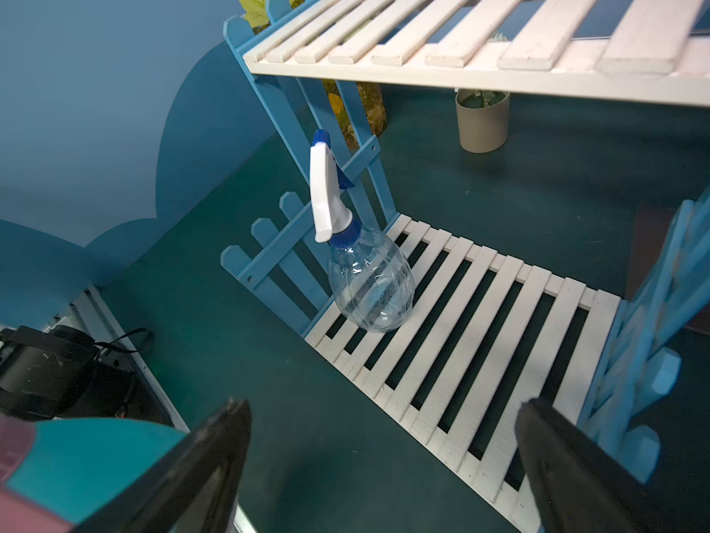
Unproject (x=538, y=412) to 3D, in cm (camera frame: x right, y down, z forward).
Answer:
(5.4, 4.0, 8.5)

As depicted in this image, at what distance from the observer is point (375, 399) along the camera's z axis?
0.32 metres

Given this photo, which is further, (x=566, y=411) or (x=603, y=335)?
(x=603, y=335)

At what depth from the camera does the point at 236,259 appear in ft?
0.93

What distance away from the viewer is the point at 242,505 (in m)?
0.32

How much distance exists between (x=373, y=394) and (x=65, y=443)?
0.24m

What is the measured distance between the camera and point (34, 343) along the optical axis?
1.149 feet

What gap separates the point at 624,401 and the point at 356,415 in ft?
0.79

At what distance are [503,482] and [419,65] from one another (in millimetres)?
297

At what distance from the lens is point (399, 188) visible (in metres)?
0.52

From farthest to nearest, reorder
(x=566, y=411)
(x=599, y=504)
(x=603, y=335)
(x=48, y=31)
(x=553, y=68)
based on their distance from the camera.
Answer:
1. (x=48, y=31)
2. (x=603, y=335)
3. (x=566, y=411)
4. (x=553, y=68)
5. (x=599, y=504)

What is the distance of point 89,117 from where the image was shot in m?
0.55

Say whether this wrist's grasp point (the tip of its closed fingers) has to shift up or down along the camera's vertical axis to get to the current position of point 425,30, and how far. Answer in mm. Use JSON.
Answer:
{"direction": "up", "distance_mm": 158}

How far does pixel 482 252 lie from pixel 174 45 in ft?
2.19

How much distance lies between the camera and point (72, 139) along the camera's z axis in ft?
1.79

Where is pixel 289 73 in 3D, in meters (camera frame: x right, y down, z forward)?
(-0.041, -0.116, 0.192)

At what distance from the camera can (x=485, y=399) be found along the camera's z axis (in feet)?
0.93

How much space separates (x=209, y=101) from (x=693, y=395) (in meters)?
0.85

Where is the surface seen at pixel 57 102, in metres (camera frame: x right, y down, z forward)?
(-0.486, -0.250, 0.517)

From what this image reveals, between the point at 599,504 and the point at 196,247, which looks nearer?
the point at 599,504

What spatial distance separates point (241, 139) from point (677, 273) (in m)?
0.79

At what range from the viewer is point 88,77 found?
0.53 m

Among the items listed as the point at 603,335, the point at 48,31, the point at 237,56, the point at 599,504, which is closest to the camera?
the point at 599,504

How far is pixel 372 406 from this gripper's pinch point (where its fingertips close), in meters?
0.25

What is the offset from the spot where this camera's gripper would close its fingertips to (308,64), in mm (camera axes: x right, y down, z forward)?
(-34, -160, 81)

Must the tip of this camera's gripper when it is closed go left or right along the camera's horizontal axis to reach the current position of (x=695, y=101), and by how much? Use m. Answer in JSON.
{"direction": "right", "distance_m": 0.093}
